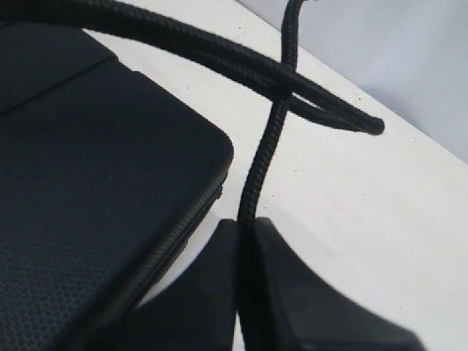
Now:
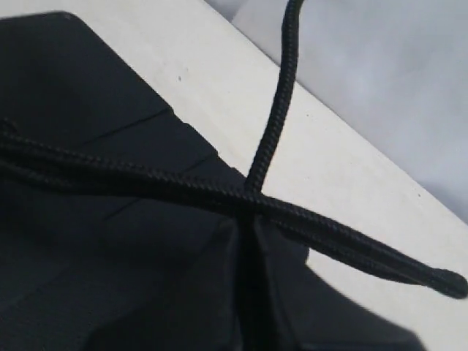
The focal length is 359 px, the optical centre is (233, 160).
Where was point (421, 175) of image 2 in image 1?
[361, 79]
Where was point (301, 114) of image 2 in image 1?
[233, 27]
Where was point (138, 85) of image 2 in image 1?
out of view
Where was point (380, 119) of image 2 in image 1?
[316, 24]
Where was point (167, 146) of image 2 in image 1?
[52, 54]
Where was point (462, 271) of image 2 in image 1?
[405, 166]
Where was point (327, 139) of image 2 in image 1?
[264, 51]
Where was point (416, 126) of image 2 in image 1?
[352, 26]
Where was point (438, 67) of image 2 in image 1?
out of view
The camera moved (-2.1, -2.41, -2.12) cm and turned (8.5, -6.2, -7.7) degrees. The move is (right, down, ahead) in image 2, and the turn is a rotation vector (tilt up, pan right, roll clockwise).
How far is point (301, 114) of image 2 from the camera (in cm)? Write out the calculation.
In image 1: (233, 27)
Lens distortion: small
Corrected for the turn = (233, 27) rotated by (-8.5, 6.2, 7.7) degrees = (285, 88)
Parallax in y = 88 - 114 = -26 px
Pixels from centre = 88 - 160 = -72 px
Depth = (focal length · move down - pixels from centre · move ahead) / parallax = (359 · (-2.41) - (-72) · (-2.12)) / (-26) = (-865.19 - 152.64) / (-26) = -1017.83 / (-26) = 39.1 cm
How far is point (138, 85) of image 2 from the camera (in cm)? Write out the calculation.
In image 1: out of view, so can't triangulate
Depth by eye ≈ 22.1 cm
